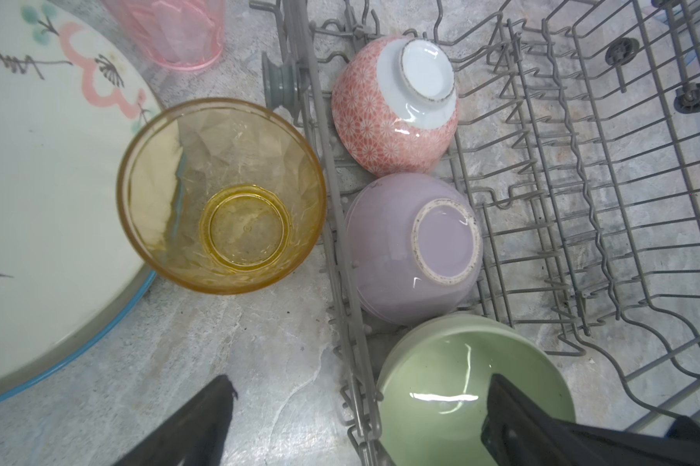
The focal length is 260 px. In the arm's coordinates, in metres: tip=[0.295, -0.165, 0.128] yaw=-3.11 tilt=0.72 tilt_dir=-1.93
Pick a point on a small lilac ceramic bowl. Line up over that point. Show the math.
Small lilac ceramic bowl: pixel (413, 230)
Spot straight below the gripper: (309, 338)
Gap right in the image ≈ 0.049 m
Gap up in the image ≈ 0.066 m
Image right, in the arm's axes = (cos(yaw), sin(yaw)) = (cos(-3.11), sin(-3.11)) = (-1.000, -0.032)
Image up, in the arm's axes = (-sin(yaw), cos(yaw)) = (0.032, -1.000)
Move = gap right × image right + gap up × image up = 0.049 × (-1.000, -0.032) + 0.066 × (0.032, -1.000) = (-0.047, -0.068) m
Goal = tip + move = (0.295, -0.165) + (-0.047, -0.068) = (0.248, -0.233) m
Distance to move = √((-0.047)² + (-0.068)²) = 0.083 m
Lined up already (within 0.02 m)? 0.083 ≥ 0.02, so no
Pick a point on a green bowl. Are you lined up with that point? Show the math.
Green bowl: pixel (442, 363)
Spot straight below the gripper: (309, 338)
Gap right in the image ≈ 0.081 m
Gap up in the image ≈ -0.012 m
Image right, in the arm's axes = (cos(yaw), sin(yaw)) = (cos(-3.11), sin(-3.11)) = (-1.000, -0.032)
Image up, in the arm's axes = (-sin(yaw), cos(yaw)) = (0.032, -1.000)
Move = gap right × image right + gap up × image up = 0.081 × (-1.000, -0.032) + (-0.012) × (0.032, -1.000) = (-0.081, 0.009) m
Goal = tip + move = (0.295, -0.165) + (-0.081, 0.009) = (0.214, -0.156) m
Distance to move = √((-0.081)² + 0.009²) = 0.081 m
Lined up (within 0.02 m)? 0.081 ≥ 0.02, so no
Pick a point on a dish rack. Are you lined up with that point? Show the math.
Dish rack: pixel (543, 159)
Spot straight below the gripper: (309, 338)
Gap right in the image ≈ 0.270 m
Gap up in the image ≈ 0.177 m
Image right, in the arm's axes = (cos(yaw), sin(yaw)) = (cos(-3.11), sin(-3.11)) = (-1.000, -0.032)
Image up, in the arm's axes = (-sin(yaw), cos(yaw)) = (0.032, -1.000)
Move = gap right × image right + gap up × image up = 0.270 × (-1.000, -0.032) + 0.177 × (0.032, -1.000) = (-0.264, -0.186) m
Goal = tip + move = (0.295, -0.165) + (-0.264, -0.186) = (0.031, -0.351) m
Distance to move = √((-0.264)² + (-0.186)²) = 0.323 m
Lined up (within 0.02 m)? 0.323 ≥ 0.02, so no
